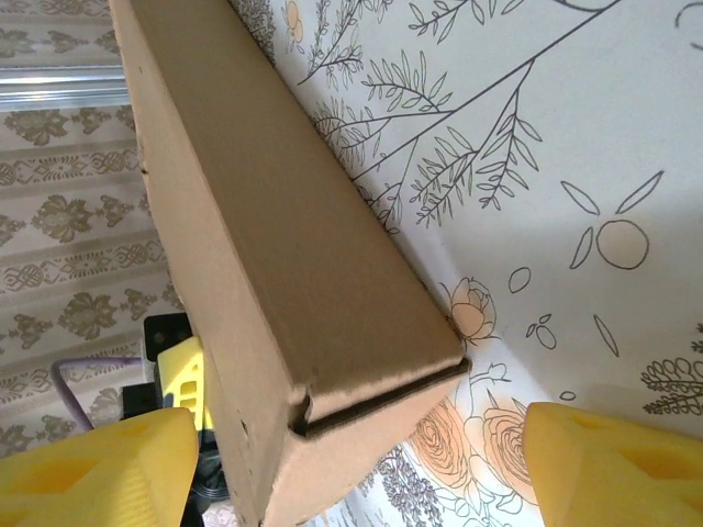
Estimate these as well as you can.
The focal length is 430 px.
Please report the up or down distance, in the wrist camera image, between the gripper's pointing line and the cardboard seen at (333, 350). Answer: 1.3 centimetres up.
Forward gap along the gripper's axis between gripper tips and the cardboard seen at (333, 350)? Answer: Roughly 0.9 centimetres.
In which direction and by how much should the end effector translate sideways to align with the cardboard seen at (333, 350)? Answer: 0.6 centimetres to the left.
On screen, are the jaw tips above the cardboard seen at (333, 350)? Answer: No.
